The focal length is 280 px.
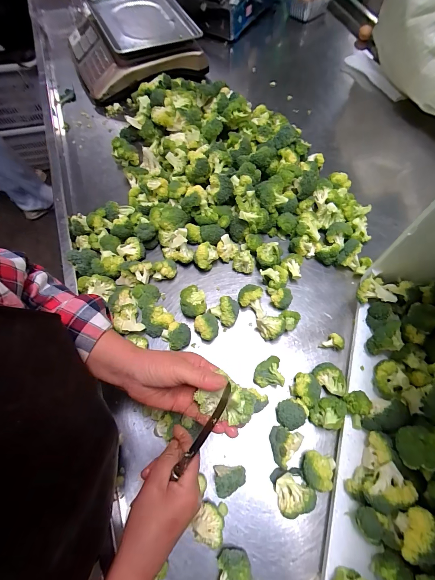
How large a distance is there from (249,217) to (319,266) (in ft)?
0.598

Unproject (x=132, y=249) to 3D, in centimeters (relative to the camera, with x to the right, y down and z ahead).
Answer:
(-16.6, -8.1, 56.7)

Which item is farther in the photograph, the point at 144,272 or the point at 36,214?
the point at 36,214

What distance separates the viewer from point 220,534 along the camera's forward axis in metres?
0.385

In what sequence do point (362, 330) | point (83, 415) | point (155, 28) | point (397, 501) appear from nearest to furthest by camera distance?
point (83, 415)
point (397, 501)
point (362, 330)
point (155, 28)

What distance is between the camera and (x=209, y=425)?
12.20 inches

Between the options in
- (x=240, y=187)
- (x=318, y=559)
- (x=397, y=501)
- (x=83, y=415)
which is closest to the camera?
(x=83, y=415)

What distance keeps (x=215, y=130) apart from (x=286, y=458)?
0.658 metres

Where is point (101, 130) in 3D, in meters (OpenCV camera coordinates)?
(-0.298, -0.414, 0.745)

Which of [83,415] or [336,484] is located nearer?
[83,415]

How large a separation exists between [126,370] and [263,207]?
0.402 meters

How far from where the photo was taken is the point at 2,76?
119.5 cm

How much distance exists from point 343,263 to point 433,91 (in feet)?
1.801

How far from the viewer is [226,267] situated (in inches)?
23.16

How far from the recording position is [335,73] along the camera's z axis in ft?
2.889

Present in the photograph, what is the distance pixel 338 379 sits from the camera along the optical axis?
0.462 meters

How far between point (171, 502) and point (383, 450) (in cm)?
29.0

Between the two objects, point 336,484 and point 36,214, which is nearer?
point 336,484

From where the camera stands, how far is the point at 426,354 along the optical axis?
17.28 inches

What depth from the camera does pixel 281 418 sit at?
0.432 meters

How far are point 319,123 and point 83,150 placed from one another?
636 millimetres

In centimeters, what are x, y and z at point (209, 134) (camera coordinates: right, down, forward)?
(-1.7, -35.6, 64.3)

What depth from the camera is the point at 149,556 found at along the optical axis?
266 mm
